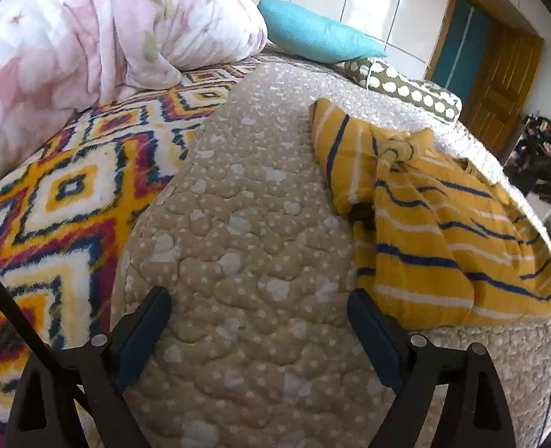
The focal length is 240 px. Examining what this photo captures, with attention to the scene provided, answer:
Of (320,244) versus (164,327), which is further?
(320,244)

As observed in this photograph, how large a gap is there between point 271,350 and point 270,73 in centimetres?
50.7

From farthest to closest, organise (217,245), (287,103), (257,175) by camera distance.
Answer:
(287,103)
(257,175)
(217,245)

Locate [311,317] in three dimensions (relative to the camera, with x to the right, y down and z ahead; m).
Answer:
(0.019, 0.048, 0.115)

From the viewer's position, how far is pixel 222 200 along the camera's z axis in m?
0.154

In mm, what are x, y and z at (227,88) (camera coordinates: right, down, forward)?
(-76, -221, 340)

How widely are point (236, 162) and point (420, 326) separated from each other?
0.562ft

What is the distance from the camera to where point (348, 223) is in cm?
16.7

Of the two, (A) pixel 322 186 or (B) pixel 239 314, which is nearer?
(B) pixel 239 314

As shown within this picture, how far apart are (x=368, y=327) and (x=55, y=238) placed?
191 millimetres

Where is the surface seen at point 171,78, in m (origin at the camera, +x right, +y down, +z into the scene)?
(-0.158, -0.226, 0.294)

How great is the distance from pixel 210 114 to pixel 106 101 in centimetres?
16.7

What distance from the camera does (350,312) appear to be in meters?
0.110

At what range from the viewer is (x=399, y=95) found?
572 millimetres

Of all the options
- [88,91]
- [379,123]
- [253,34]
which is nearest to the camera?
[88,91]

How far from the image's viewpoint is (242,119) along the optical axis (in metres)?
0.242

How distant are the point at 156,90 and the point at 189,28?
0.114 m

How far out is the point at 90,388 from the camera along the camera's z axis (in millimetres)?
38

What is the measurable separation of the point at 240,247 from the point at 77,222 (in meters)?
0.118

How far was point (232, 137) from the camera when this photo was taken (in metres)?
0.207

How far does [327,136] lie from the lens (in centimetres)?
21.1

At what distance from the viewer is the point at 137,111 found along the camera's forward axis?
0.777 feet

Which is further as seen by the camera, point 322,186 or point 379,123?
point 379,123
